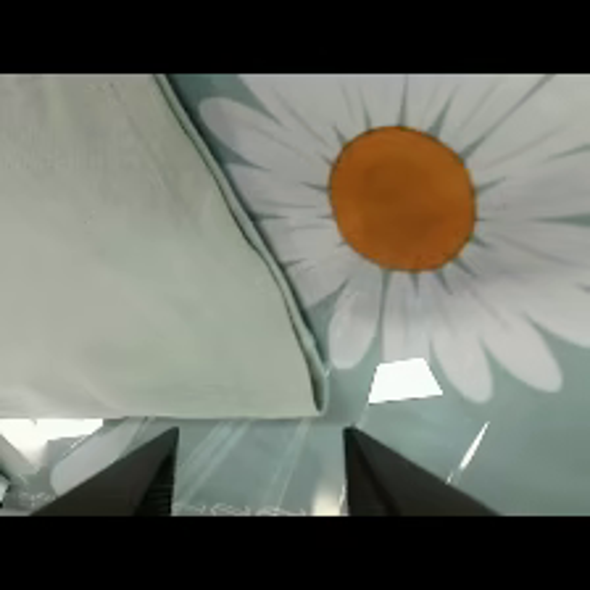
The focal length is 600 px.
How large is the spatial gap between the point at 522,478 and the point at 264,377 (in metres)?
0.089

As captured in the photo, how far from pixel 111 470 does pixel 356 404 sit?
0.084 metres

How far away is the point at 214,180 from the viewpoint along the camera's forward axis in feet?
0.577

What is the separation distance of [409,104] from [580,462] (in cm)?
10.6

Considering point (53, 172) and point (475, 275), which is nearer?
point (475, 275)

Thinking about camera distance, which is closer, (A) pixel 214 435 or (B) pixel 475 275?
(B) pixel 475 275

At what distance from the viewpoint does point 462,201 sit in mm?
139

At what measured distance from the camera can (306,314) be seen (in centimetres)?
18.8

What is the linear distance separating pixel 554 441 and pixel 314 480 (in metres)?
0.098

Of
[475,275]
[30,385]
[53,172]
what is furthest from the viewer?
[30,385]

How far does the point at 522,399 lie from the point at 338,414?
64 millimetres

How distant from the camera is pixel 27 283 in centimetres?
26.5

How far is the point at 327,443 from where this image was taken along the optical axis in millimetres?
221

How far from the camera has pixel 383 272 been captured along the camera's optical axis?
0.163m

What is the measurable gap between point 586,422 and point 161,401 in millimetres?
170

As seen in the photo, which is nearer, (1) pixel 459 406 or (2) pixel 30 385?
(1) pixel 459 406

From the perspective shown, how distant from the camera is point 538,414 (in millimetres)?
163

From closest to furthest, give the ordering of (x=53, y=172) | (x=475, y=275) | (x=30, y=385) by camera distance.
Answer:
(x=475, y=275)
(x=53, y=172)
(x=30, y=385)

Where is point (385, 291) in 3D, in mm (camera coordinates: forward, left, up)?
(166, -36, 10)

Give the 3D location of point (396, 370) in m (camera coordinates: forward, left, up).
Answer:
(0.181, -0.042, -0.013)

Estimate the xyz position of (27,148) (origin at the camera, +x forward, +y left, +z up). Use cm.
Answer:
(21.4, 8.1, 6.4)

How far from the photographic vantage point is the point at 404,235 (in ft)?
0.498

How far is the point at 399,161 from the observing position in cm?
14.1
